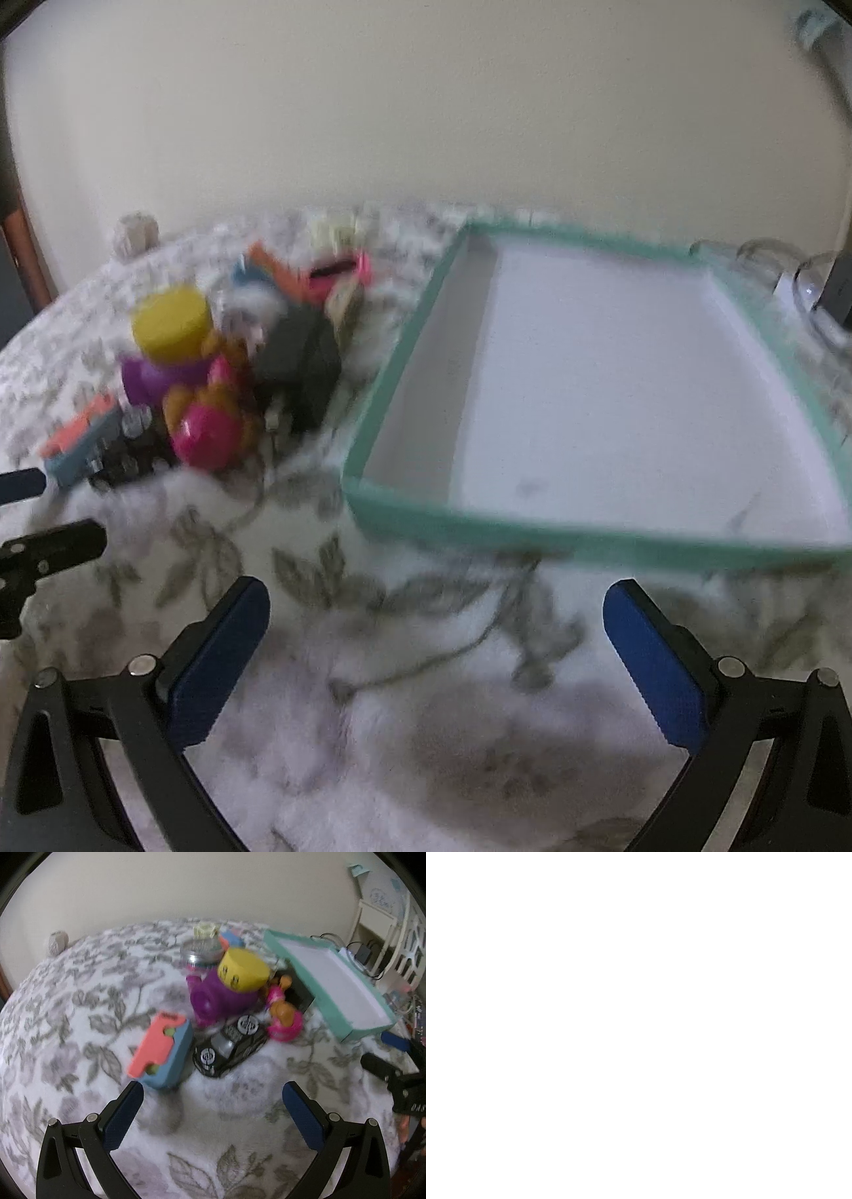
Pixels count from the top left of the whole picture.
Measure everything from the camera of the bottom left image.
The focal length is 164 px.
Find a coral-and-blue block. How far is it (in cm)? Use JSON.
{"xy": [162, 1048], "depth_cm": 12.5}
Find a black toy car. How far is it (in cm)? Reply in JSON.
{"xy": [230, 1044], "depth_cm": 12.5}
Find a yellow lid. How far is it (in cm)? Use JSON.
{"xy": [243, 969], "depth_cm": 12.1}
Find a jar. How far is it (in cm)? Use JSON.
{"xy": [201, 952], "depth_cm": 20.8}
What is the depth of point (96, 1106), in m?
0.107
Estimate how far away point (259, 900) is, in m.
0.385
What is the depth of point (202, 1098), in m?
0.123
